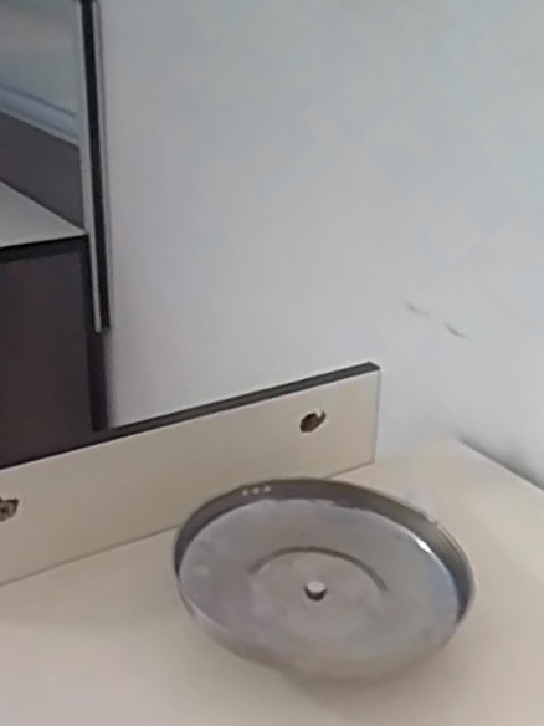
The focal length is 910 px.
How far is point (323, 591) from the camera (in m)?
0.60
